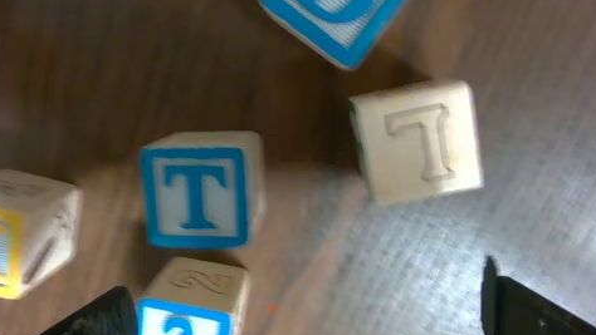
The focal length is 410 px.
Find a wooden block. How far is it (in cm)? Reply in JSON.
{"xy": [415, 119], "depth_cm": 10.8}
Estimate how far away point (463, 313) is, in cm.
15.5
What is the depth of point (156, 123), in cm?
14.3
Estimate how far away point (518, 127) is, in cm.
13.9
